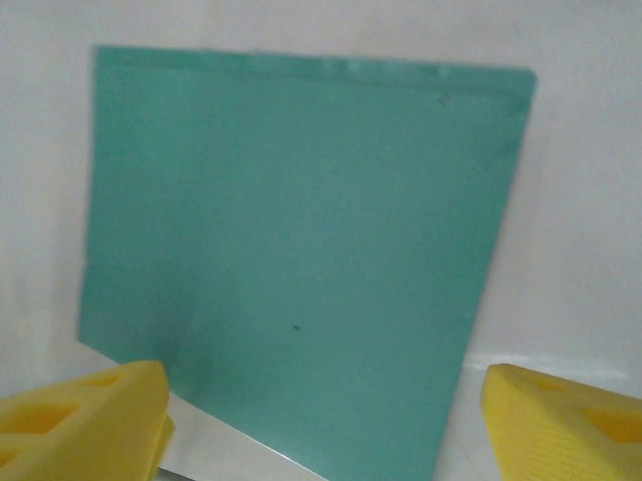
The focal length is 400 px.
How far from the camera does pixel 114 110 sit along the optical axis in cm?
29.3

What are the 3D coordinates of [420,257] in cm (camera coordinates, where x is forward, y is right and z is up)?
(20.5, 5.3, -0.9)

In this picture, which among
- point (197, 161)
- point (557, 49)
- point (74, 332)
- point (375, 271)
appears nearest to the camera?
point (557, 49)

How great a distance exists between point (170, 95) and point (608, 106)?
0.247 m

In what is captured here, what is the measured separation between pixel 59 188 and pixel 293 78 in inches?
9.93

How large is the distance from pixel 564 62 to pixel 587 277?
0.304 ft

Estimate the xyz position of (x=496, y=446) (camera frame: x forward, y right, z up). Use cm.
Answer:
(8.8, 4.0, -4.6)

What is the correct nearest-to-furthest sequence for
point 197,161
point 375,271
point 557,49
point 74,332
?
point 557,49
point 375,271
point 197,161
point 74,332

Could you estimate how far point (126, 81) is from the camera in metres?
0.282

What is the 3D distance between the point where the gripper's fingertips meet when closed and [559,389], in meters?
0.049

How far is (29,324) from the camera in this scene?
41.3 cm

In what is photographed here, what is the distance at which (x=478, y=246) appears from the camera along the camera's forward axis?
19.1 centimetres

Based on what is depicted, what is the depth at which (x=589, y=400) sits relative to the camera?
0.072 metres

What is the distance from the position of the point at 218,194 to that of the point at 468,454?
214 mm

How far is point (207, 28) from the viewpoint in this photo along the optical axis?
242mm

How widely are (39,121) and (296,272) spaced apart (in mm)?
279

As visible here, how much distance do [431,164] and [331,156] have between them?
5.5 centimetres

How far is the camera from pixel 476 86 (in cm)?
17.9

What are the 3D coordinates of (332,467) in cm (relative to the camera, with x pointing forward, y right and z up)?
(25.7, 0.9, -14.9)

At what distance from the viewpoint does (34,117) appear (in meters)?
0.344

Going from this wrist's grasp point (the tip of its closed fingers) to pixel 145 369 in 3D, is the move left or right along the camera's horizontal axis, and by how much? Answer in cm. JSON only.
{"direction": "left", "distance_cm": 3.9}

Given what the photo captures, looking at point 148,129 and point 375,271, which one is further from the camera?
point 148,129

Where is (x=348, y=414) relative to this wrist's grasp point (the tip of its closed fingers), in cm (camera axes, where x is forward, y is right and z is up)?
(15.0, 1.7, -7.4)

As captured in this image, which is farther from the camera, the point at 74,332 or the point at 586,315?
the point at 74,332

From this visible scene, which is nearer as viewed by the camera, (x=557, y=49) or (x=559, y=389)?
(x=559, y=389)

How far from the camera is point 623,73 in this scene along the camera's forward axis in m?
0.155

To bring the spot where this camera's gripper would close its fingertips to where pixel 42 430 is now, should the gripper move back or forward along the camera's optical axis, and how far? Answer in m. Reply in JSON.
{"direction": "back", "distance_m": 0.022}
